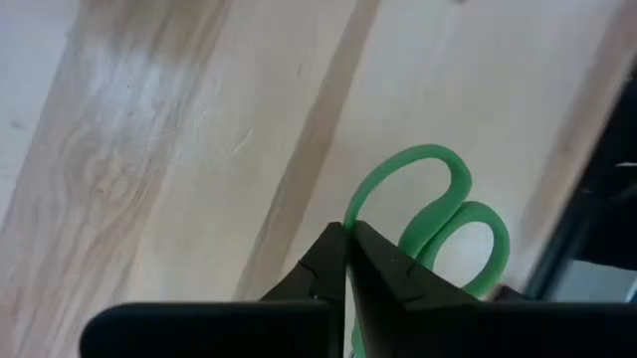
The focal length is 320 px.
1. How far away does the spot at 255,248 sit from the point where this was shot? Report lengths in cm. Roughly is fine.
14 cm
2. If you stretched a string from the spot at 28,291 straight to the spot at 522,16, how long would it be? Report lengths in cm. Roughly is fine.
24 cm
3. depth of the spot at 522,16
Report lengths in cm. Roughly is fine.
15 cm
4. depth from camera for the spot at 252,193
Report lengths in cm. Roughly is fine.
14 cm
